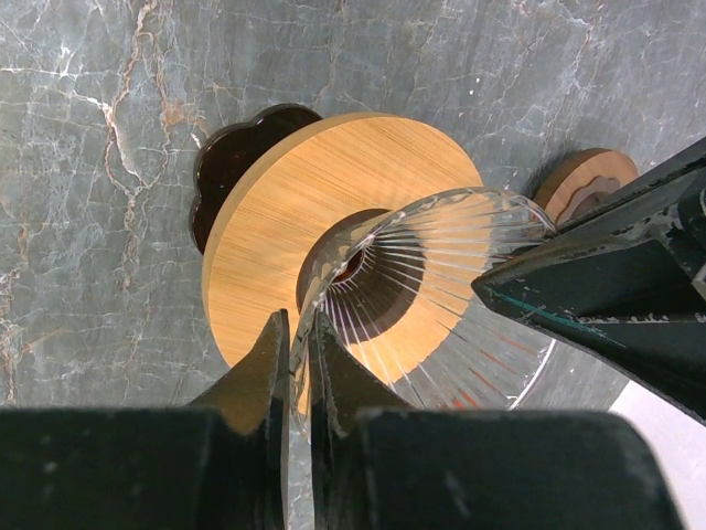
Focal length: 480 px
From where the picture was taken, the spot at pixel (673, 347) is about 12.6cm away.
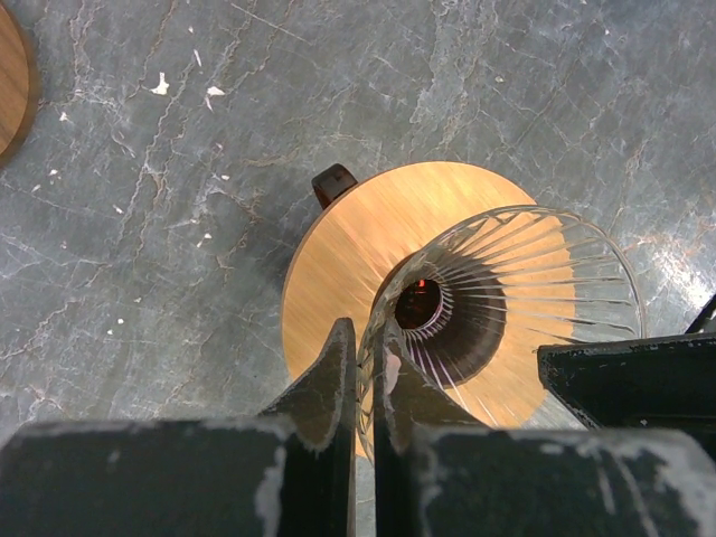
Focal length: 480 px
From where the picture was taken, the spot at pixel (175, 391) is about 25.8cm away.
